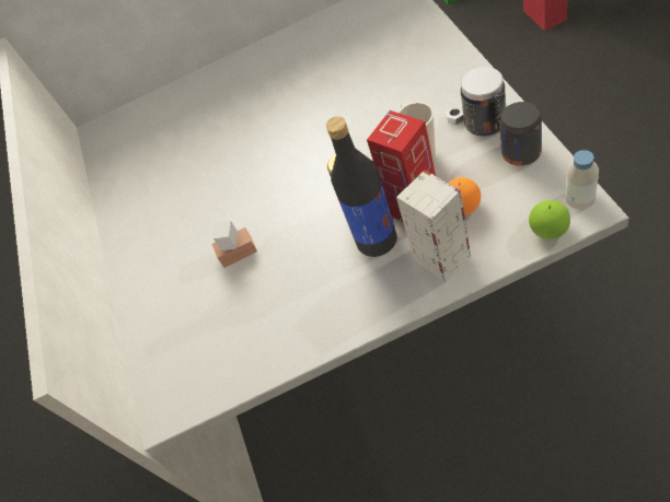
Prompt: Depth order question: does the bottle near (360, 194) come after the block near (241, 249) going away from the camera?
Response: no

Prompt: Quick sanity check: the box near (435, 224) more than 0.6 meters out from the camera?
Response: yes

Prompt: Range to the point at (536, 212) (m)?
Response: approx. 1.103 meters

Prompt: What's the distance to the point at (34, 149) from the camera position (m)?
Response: approx. 1.262 meters

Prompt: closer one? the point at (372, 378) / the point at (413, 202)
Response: the point at (413, 202)

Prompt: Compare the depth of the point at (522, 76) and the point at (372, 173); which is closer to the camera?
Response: the point at (372, 173)

